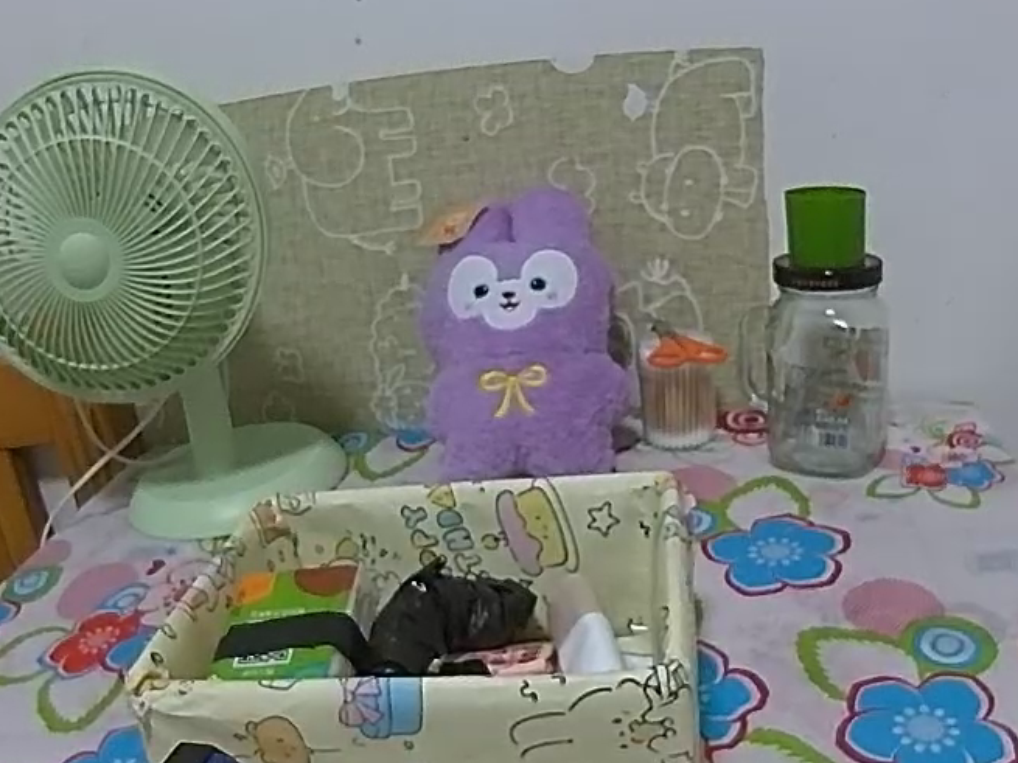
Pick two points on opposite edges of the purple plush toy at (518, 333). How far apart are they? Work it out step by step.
Actual size ≈ 13.2 cm
Opposite edges: (424, 341), (610, 326)
Size in the image = √((610 − 424)² + (341 − 326)²) = 187 px
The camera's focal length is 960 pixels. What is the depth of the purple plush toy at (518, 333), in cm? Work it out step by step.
Depth = focal length × actual size / size in the image = 960 × 13.2 / 187 = 67.8 cm
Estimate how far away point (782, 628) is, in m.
0.48
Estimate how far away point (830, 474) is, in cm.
63.8
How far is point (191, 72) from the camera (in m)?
0.66
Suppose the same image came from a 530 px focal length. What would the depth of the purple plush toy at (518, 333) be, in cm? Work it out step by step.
Depth = focal length × actual size / size in the image = 530 × 13.2 / 187 = 37.4 cm
